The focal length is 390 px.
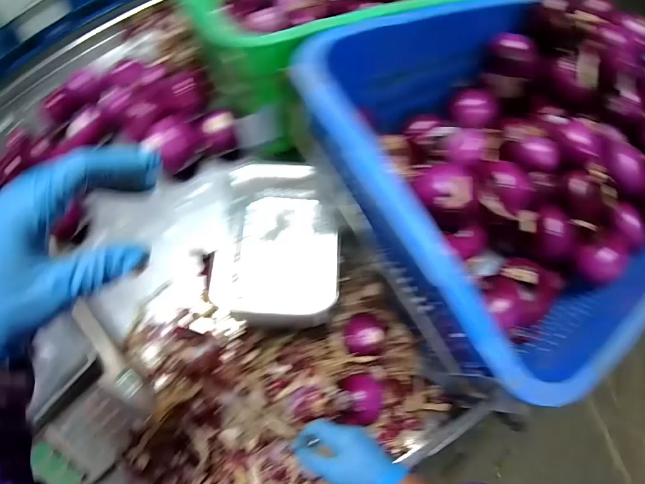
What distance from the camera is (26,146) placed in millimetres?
588

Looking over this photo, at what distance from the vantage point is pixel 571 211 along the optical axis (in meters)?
0.474

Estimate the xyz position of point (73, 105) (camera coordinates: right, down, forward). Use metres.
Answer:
(-0.503, -0.283, 0.644)

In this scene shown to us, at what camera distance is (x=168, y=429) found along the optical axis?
478 mm

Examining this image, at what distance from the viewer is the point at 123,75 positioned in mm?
640

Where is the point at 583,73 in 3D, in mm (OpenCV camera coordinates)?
(343, -230, 400)

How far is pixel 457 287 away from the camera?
0.289 meters

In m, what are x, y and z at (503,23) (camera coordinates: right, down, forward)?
(0.263, -0.327, 0.469)

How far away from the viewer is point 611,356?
26.7 centimetres

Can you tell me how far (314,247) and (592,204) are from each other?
0.398 meters

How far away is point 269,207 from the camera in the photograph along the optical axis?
1.656 feet

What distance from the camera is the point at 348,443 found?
37.5 cm

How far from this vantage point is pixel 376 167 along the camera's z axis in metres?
0.330

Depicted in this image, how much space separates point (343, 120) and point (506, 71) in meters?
0.356
